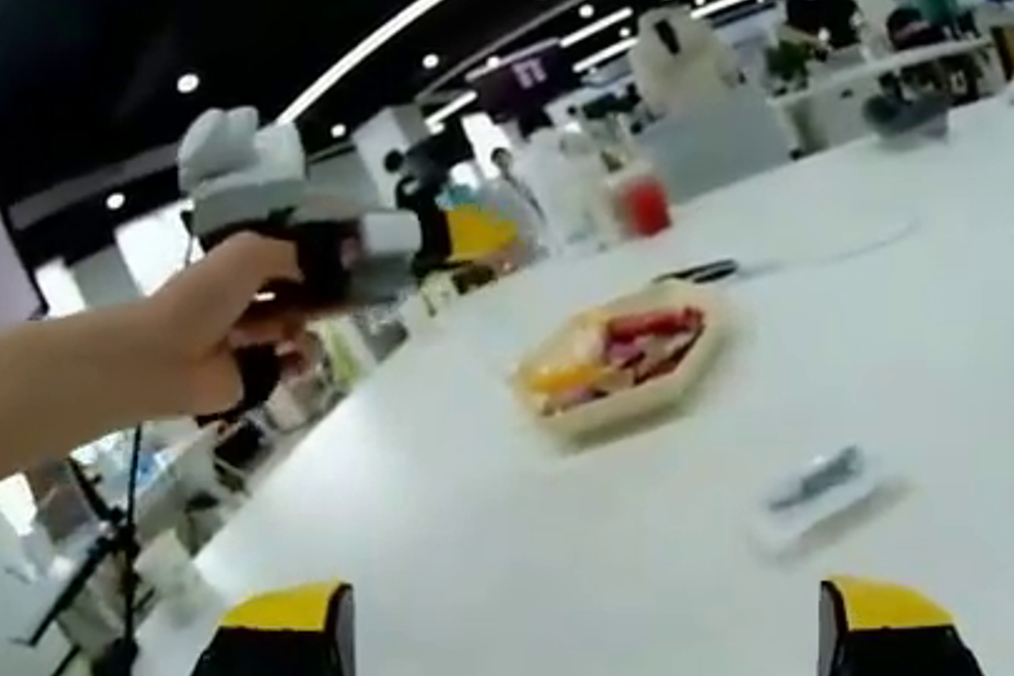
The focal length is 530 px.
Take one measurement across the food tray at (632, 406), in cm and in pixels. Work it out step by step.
Actual size ~ 18.8 cm
Edges: (521, 402), (728, 320)
Size in pixels = sqrt((728 - 521)**2 + (402 - 320)**2) = 223 px
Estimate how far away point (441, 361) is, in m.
0.820
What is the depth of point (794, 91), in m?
2.624
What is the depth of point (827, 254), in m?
0.498
